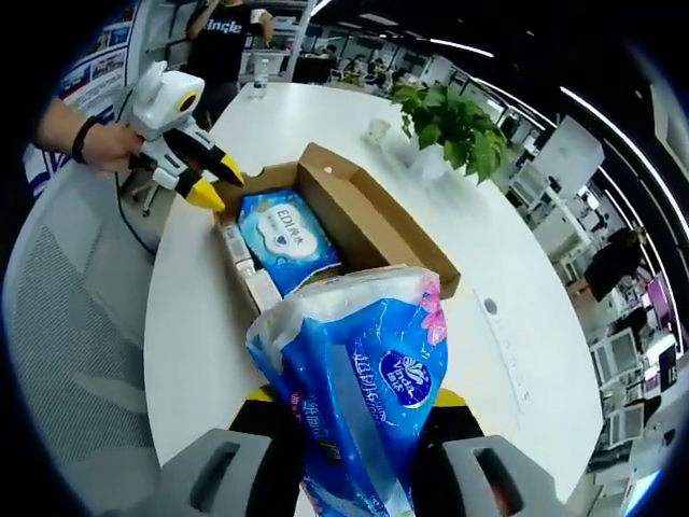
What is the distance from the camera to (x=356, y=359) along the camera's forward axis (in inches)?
2.54

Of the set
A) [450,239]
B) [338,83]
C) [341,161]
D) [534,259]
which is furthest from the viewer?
[338,83]

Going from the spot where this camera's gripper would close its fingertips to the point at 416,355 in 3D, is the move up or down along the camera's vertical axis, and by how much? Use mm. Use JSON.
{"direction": "up", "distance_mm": 30}

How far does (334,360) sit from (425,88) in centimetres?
70.6

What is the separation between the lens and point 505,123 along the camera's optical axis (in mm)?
3793

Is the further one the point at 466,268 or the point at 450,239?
the point at 450,239

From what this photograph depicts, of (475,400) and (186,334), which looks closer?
(186,334)

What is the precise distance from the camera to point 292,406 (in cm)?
6.6

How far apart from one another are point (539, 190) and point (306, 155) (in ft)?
10.284

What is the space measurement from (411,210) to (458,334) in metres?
0.296

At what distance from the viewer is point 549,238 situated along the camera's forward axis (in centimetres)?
206.2

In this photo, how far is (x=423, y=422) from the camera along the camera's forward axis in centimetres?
6.2

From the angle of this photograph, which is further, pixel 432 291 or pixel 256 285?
pixel 256 285

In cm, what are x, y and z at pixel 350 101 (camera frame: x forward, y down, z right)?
(99.3, -96.7, -2.2)

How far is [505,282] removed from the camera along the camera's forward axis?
1.563ft

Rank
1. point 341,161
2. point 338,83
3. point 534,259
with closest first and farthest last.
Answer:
point 341,161
point 534,259
point 338,83

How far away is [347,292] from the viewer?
75 mm

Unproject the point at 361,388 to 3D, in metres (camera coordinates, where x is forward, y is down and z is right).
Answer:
(0.061, 0.033, 0.002)

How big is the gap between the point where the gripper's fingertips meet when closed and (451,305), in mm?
298

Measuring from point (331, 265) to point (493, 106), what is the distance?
6.493 meters

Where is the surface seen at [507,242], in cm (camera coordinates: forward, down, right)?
(59.6, -10.5, 48.2)

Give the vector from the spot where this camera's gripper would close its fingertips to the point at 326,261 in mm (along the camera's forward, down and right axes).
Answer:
(187, -76, -50)

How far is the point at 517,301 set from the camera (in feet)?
1.493

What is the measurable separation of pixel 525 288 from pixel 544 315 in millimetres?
101

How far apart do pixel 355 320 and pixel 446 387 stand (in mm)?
298

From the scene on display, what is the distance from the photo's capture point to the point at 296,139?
21.85 inches

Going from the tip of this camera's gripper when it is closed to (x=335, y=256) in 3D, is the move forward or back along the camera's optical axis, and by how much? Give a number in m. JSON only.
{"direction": "forward", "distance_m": 0.196}
